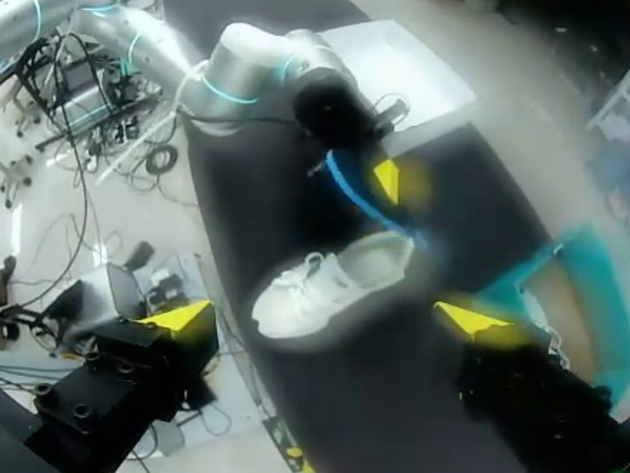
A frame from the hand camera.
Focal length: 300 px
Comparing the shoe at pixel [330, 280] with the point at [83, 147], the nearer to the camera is the shoe at pixel [330, 280].
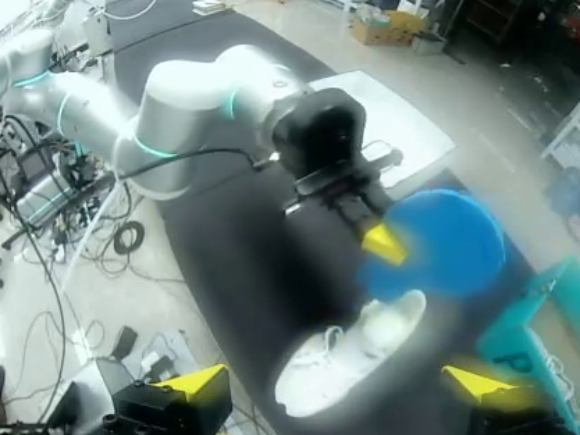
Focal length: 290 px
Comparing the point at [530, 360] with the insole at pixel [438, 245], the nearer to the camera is the insole at pixel [438, 245].
